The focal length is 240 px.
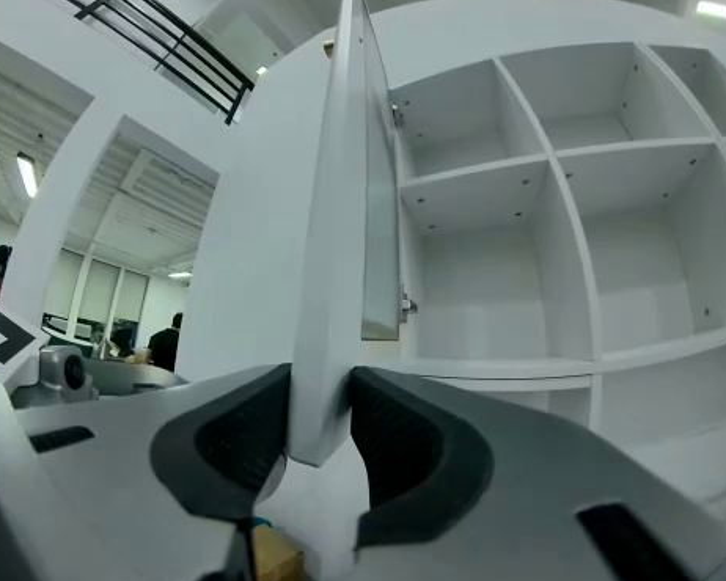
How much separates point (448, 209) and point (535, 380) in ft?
1.167

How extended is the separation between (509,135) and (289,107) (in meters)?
1.268

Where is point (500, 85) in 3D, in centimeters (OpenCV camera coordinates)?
(33.6, -45.2, 39.4)

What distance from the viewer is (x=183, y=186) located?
1734mm

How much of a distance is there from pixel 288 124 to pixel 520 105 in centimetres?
119.1

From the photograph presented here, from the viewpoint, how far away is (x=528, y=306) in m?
0.482

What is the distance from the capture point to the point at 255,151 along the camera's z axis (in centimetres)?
118.2

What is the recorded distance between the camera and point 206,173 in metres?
1.339

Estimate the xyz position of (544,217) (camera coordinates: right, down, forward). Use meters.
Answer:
(0.355, -0.128, 0.395)

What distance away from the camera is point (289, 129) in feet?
3.473

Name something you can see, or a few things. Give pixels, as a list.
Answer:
- cabinet door (341,252)

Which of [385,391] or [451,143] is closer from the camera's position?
[385,391]

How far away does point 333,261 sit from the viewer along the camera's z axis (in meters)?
0.099

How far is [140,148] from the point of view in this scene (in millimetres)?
1099

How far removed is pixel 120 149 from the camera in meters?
1.081

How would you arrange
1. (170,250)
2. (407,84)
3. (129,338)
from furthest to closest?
(129,338) → (170,250) → (407,84)

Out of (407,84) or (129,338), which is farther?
(129,338)

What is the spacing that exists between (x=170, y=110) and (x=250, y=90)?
1150 mm
